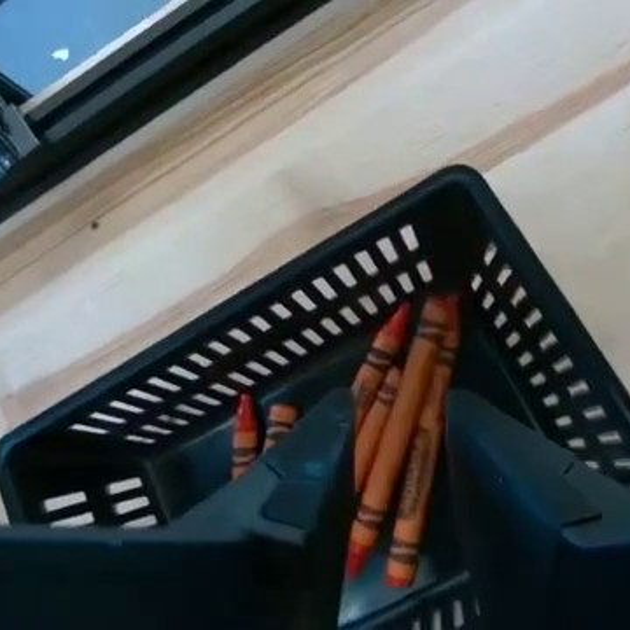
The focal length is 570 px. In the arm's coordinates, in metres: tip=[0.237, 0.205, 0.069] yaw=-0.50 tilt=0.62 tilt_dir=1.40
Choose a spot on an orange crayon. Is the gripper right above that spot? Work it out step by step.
Orange crayon: at (406, 457)
Where the gripper would land: (436, 430)
Offset right in the picture ≈ -0.010 m
Offset up in the picture ≈ -0.008 m
Picture right, in the arm's axes = (cos(yaw), sin(yaw)) = (cos(-0.50), sin(-0.50)) = (0.878, -0.479)
Picture up, in the arm's axes = (-sin(yaw), cos(yaw)) = (0.479, 0.878)
Move = offset right × picture right + offset up × picture up = -0.010 × (0.878, -0.479) + (-0.008) × (0.479, 0.878) = (-0.013, -0.002) m
Target = tip + move = (0.237, 0.205) + (-0.013, -0.002) = (0.224, 0.203) m
Length of the move = √((-0.013)² + (-0.002)²) = 0.013 m
Lined up (within 0.02 m)? 0.013 < 0.02, so yes
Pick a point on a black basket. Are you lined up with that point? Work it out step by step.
Black basket: at (525, 298)
Where the gripper would land: (436, 430)
Offset right in the picture ≈ 0.027 m
Offset up in the picture ≈ 0.033 m
Picture right, in the arm's axes = (cos(yaw), sin(yaw)) = (cos(-0.50), sin(-0.50)) = (0.878, -0.479)
Picture up, in the arm's axes = (-sin(yaw), cos(yaw)) = (0.479, 0.878)
Move = offset right × picture right + offset up × picture up = 0.027 × (0.878, -0.479) + 0.033 × (0.479, 0.878) = (0.040, 0.016) m
Target = tip + move = (0.237, 0.205) + (0.040, 0.016) = (0.277, 0.221) m
Length of the move = √(0.040² + 0.016²) = 0.043 m
Lined up (within 0.02 m)? 0.043 ≥ 0.02, so no
